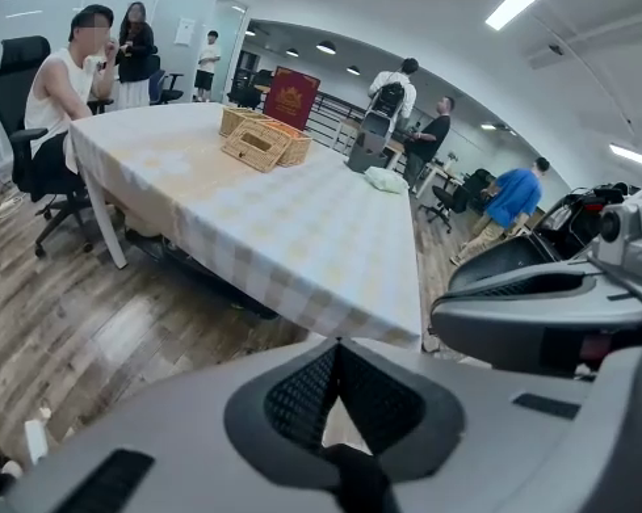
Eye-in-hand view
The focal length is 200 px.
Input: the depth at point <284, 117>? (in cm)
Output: 69.4 cm.
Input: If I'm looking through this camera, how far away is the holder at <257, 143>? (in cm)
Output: About 49.6 cm from the camera.
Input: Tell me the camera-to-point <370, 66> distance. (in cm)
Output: 322.3 cm or so.
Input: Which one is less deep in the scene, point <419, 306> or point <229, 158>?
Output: Closer: point <419, 306>
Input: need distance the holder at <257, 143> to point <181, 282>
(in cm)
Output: Straight line: 88.1 cm.
